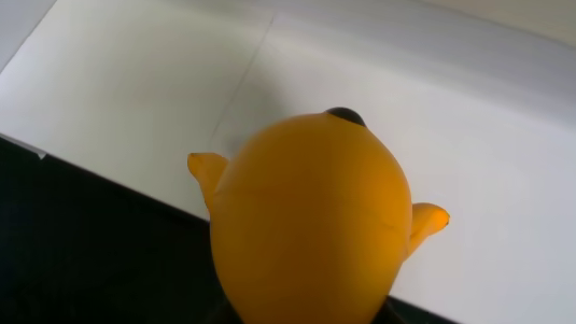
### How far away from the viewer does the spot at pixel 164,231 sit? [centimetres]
Approximately 29.7 cm.

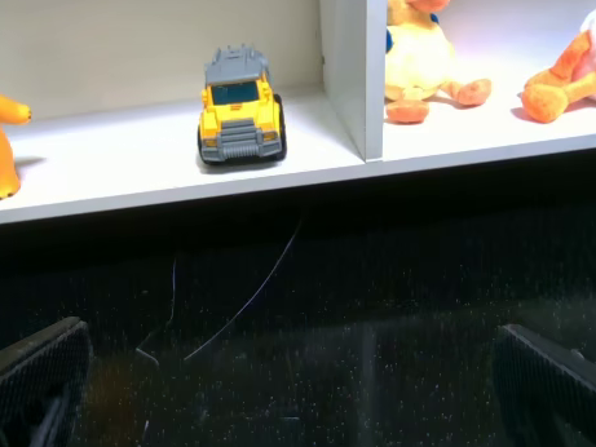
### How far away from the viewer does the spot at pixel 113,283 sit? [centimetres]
Approximately 35.8 cm.

